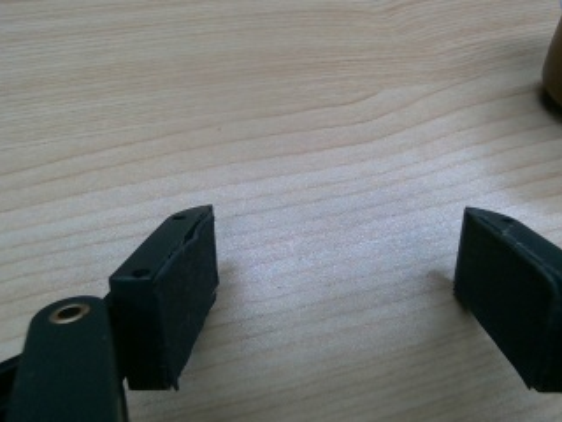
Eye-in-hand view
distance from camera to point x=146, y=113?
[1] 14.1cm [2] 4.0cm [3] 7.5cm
1
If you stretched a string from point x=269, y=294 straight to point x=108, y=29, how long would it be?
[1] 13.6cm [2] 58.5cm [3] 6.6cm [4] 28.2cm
1
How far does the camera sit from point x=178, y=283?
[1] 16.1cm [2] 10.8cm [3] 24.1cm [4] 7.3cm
4
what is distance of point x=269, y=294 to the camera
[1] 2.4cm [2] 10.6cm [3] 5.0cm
2
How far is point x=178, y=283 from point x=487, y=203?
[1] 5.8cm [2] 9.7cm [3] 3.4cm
2
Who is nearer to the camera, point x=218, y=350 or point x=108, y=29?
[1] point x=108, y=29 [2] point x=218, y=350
2
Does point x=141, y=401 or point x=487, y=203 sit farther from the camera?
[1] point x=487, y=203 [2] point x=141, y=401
1
